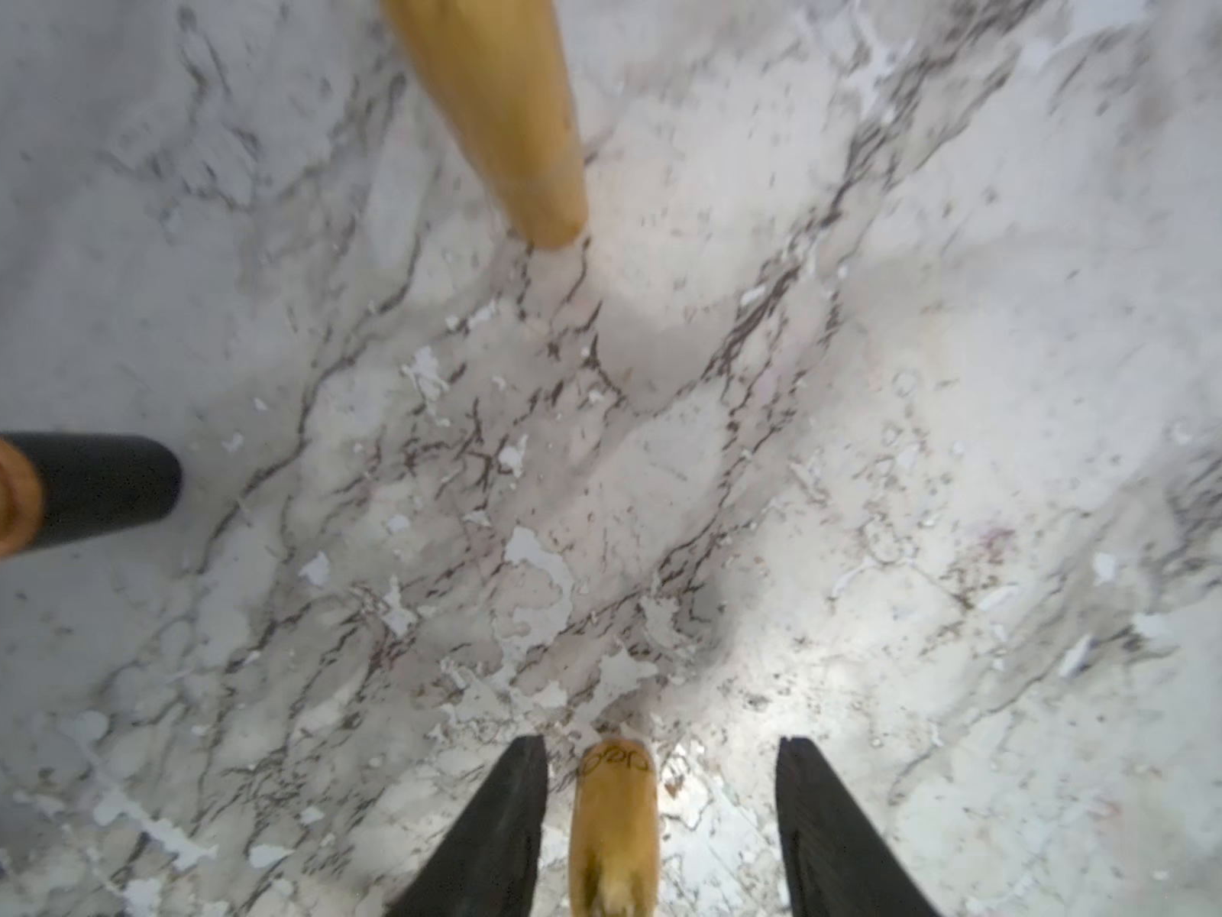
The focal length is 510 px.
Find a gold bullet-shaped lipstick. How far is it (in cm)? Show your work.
Pixel: (615, 813)
Opposite edges: (572, 827), (657, 827)
Apparent span = 657 − 572 = 85 px
Actual span ≈ 1.7 cm
Depth = focal length × actual span ÷ apparent span = 510 × 1.7 ÷ 85 = 10.2 cm
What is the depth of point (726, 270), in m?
0.115
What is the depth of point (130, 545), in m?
0.112
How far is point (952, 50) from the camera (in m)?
0.114
